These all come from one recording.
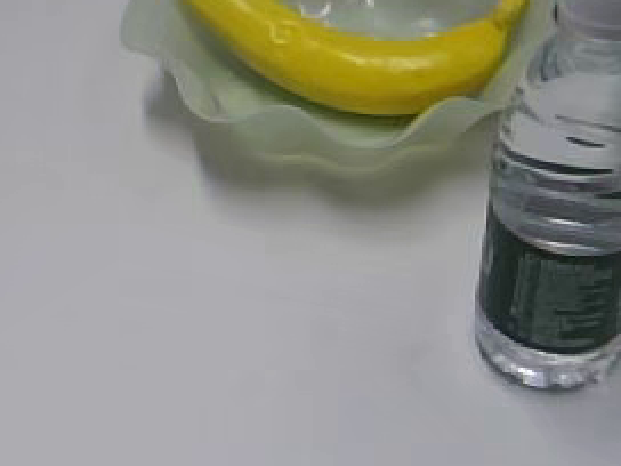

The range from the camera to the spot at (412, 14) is 0.627 metres.
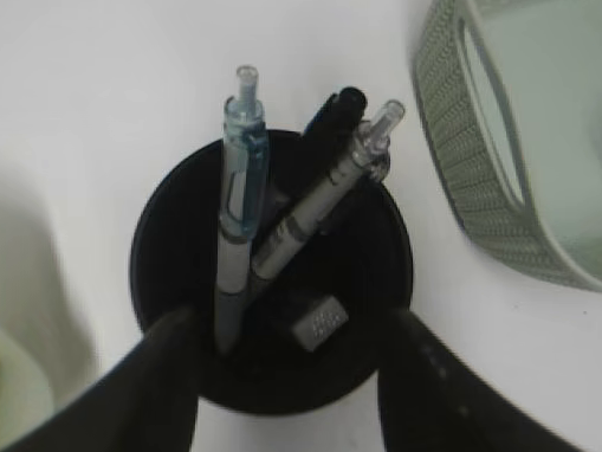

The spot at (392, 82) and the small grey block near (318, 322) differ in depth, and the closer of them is the small grey block near (318, 322).
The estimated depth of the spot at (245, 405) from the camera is 0.177 metres.
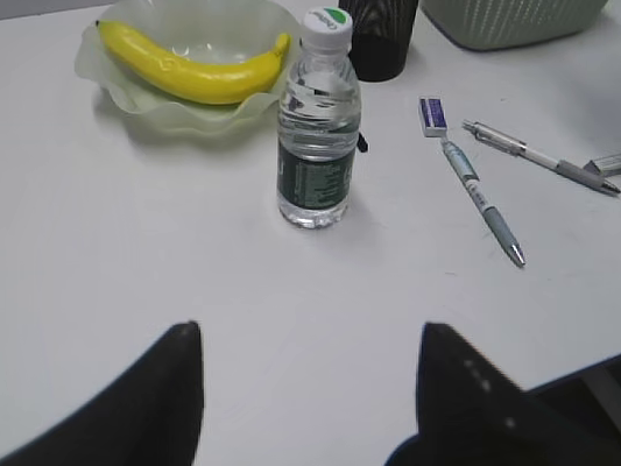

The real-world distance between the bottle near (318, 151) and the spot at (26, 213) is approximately 0.241 metres.
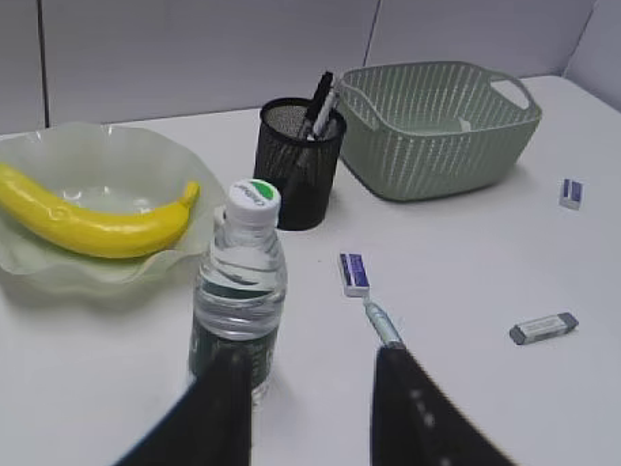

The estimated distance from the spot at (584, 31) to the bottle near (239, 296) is 0.838 metres.
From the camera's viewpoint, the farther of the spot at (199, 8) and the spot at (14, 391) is the spot at (199, 8).
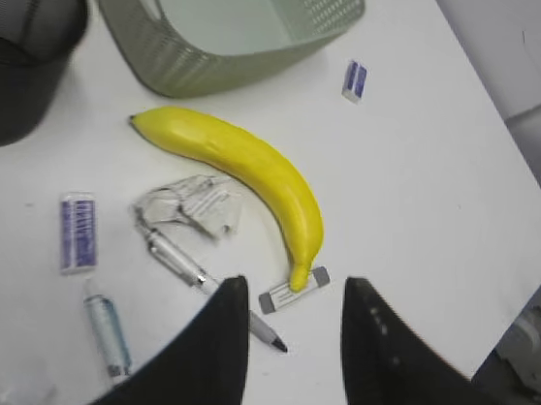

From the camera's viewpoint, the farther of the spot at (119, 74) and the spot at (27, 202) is the spot at (119, 74).
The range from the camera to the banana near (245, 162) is 0.372 metres.
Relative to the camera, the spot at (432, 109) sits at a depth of 0.571 metres.
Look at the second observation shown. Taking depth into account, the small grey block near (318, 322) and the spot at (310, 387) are 0.020 metres apart.
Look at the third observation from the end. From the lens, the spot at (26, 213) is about 0.448 metres away.
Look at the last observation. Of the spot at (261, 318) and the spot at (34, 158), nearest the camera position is the spot at (34, 158).
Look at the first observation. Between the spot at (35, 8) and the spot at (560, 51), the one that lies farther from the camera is the spot at (35, 8).
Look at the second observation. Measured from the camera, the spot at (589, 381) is 0.296 metres away.
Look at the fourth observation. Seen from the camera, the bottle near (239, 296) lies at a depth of 0.410 metres.
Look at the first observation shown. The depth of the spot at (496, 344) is 0.437 metres.
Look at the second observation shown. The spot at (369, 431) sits 0.280 metres from the camera.
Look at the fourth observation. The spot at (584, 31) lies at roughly 1.021 metres from the camera.
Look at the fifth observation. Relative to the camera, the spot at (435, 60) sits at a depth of 0.608 metres.
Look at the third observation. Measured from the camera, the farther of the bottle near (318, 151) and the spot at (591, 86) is the spot at (591, 86).
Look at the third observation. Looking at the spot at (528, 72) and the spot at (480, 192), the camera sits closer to the spot at (480, 192).
